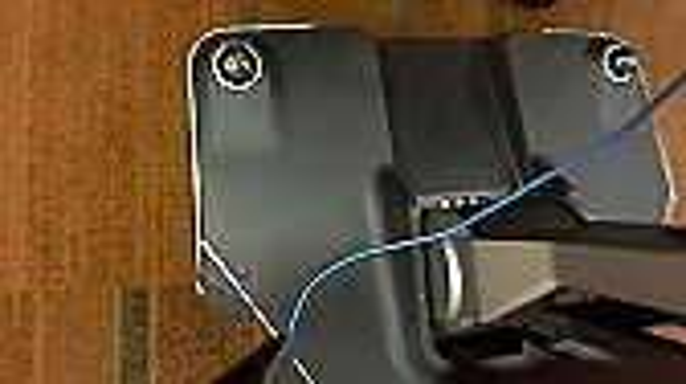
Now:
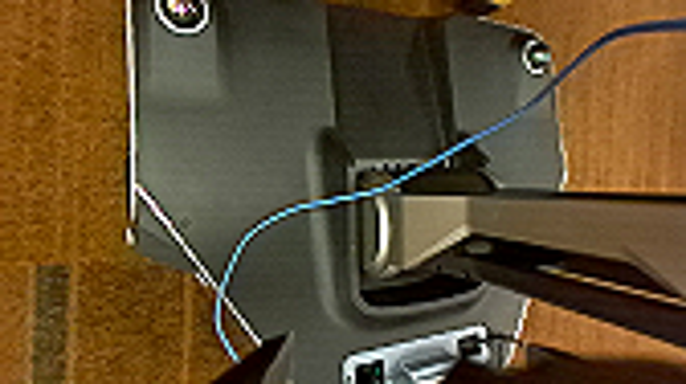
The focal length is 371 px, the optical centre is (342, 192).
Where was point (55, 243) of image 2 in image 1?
[136, 265]
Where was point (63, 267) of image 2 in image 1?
[144, 288]
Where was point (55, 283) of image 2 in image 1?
[137, 304]
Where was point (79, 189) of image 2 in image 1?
[156, 215]
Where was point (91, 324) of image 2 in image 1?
[169, 345]
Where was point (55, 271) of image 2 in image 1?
[137, 292]
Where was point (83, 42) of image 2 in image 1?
[157, 80]
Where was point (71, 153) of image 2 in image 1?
[149, 181]
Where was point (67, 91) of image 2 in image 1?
[144, 125]
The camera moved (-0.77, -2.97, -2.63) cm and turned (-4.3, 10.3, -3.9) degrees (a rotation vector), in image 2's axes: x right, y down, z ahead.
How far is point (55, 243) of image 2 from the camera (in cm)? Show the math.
Same point in image 1: (136, 265)
Lens distortion: small
Corrected for the turn = (136, 265) rotated by (4.3, -10.3, 3.9) degrees = (37, 226)
Disparity in x = 37 − 55 = -18 px
Pixels from centre = 37 − 342 = -305 px
Depth = (focal length × move right − pixels from centre × move ahead) ÷ disparity = (371 × (-0.77) − (-305) × (-2.63)) ÷ (-18) = (-285.67 − 802.15) ÷ (-18) = -1087.82 ÷ (-18) = 60.4 cm
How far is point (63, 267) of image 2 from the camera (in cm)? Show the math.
Same point in image 1: (144, 288)
Lens distortion: small
Corrected for the turn = (144, 288) rotated by (4.3, -10.3, 3.9) degrees = (46, 251)
Disparity in x = 46 − 63 = -17 px
Pixels from centre = 46 − 342 = -296 px
Depth = (focal length × move right − pixels from centre × move ahead) ÷ disparity = (371 × (-0.77) − (-296) × (-2.63)) ÷ (-17) = (-285.67 − 778.48) ÷ (-17) = -1064.15 ÷ (-17) = 62.6 cm
